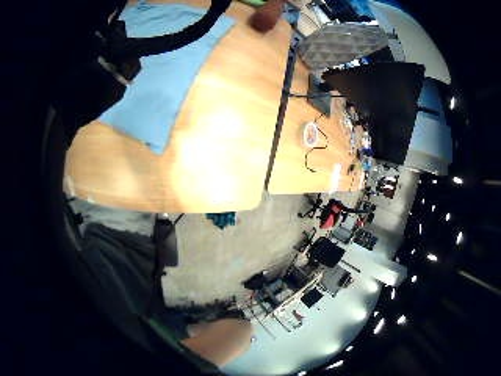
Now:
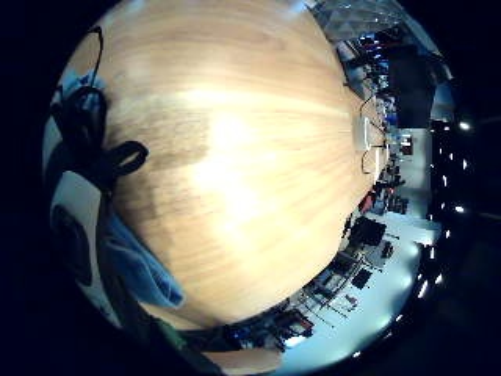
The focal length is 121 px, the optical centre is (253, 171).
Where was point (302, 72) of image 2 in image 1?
[260, 96]
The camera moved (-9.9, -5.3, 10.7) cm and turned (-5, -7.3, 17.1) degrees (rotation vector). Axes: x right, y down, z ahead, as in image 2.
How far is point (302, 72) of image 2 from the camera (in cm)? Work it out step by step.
Same point in image 1: (260, 96)
Lens distortion: too large to triangulate
Estimated depth ≈ 16.8 cm
